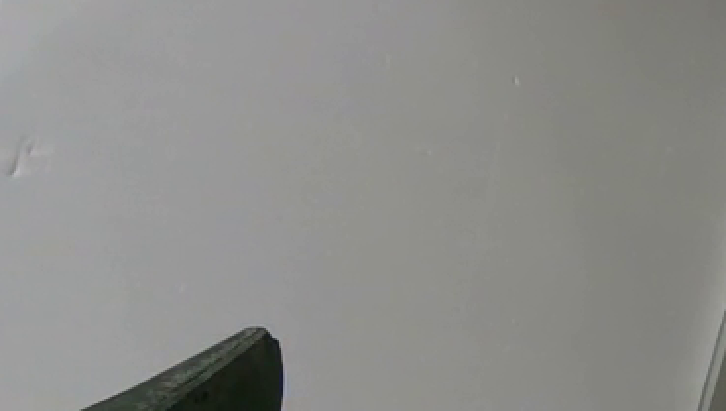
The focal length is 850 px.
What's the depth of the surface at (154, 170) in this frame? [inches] Approx. 25.1 in
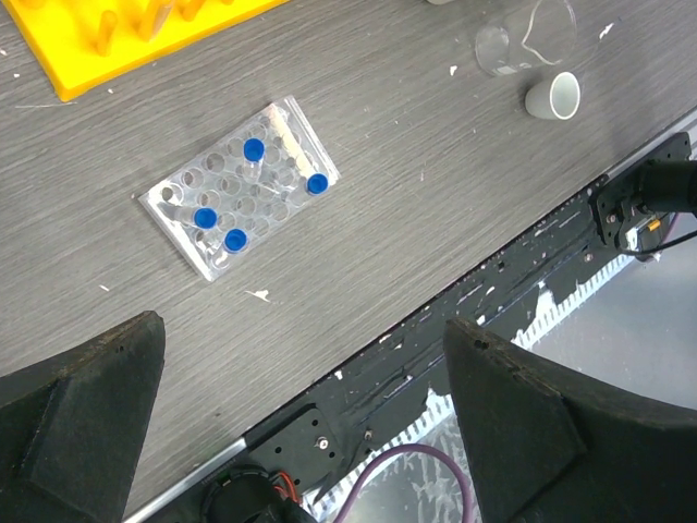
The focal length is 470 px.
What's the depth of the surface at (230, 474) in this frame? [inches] Approx. 15.2 in
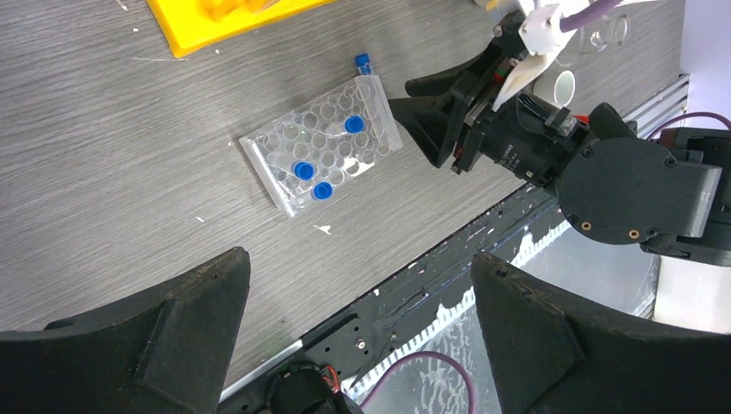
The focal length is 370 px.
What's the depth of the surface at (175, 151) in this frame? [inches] Approx. 11.6 in
